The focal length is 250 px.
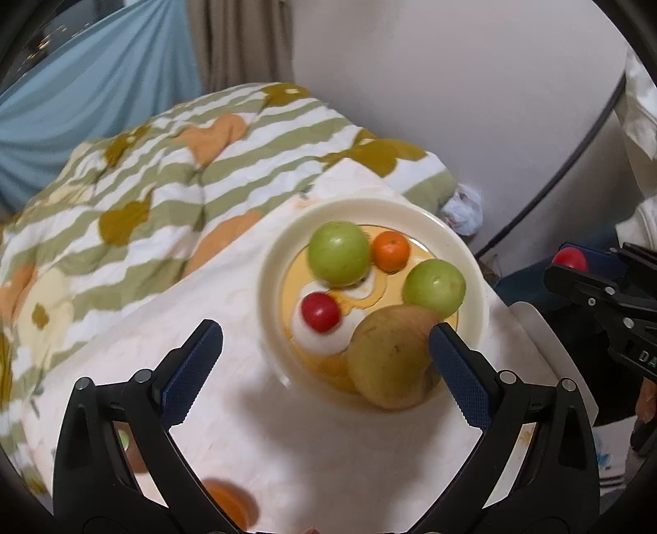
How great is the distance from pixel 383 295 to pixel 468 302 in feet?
0.26

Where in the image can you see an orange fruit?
(230, 505)

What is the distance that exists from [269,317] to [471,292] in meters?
0.18

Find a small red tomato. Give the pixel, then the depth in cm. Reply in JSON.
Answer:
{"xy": [320, 312], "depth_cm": 18.2}

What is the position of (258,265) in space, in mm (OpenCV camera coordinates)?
(-54, 10, 197)

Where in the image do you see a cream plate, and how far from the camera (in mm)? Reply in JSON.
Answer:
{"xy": [468, 263], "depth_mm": 208}

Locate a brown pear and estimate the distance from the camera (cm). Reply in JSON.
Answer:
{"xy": [390, 357], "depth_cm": 12.4}

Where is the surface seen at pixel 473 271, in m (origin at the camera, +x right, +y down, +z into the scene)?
(0.134, 0.018, 0.203)

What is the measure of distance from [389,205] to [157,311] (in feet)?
0.83

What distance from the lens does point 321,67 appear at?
850mm

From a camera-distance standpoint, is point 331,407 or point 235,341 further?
point 235,341

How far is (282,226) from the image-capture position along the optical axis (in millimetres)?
216

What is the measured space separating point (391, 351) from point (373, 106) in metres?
0.89

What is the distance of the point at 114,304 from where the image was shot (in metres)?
0.36

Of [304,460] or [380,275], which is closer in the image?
[304,460]

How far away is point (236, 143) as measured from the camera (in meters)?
0.65

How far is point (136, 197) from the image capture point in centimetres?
52.2

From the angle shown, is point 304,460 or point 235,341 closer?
point 304,460

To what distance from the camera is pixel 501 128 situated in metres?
0.47

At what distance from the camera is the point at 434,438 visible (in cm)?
15.3

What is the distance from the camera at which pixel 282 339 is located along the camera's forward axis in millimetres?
185
